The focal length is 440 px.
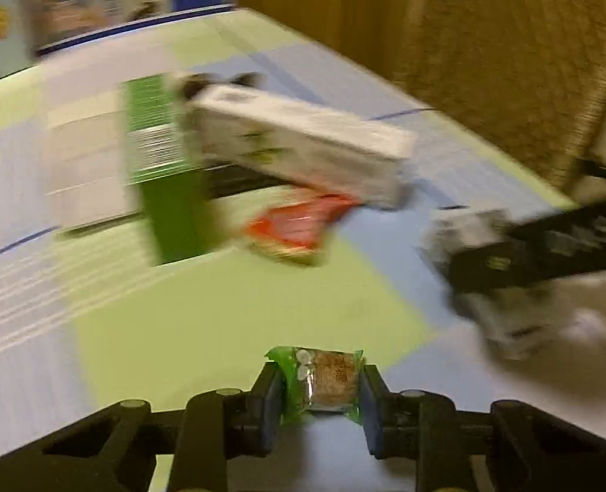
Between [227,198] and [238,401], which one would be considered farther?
[227,198]

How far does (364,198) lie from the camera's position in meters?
0.253

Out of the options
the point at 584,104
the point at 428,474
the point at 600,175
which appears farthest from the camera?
the point at 584,104

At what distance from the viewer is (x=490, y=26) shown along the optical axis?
26.02 inches

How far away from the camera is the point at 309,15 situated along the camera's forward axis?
747 mm

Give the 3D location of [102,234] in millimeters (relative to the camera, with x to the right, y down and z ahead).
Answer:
(-115, -7, 236)

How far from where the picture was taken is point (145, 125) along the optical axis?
21.3cm

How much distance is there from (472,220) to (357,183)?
0.076 metres

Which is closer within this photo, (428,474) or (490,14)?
(428,474)

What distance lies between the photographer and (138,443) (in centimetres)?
8.0

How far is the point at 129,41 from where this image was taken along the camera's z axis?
18.53 inches

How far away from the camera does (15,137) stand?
31.5 cm

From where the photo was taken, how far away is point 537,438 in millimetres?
75

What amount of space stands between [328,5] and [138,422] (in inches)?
33.14

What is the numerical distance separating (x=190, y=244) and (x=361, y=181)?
10.0cm

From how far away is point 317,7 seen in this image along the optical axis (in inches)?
29.36

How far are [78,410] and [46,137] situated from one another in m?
0.250

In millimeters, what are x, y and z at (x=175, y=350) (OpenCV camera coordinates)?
(-56, 45, 184)

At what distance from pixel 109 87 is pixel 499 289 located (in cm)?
37.9

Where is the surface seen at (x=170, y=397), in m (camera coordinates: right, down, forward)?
(-0.055, 0.061, 0.167)

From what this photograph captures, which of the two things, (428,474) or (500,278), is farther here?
(500,278)

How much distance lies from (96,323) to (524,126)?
721mm

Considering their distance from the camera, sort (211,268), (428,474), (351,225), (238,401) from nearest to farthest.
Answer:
1. (428,474)
2. (238,401)
3. (211,268)
4. (351,225)
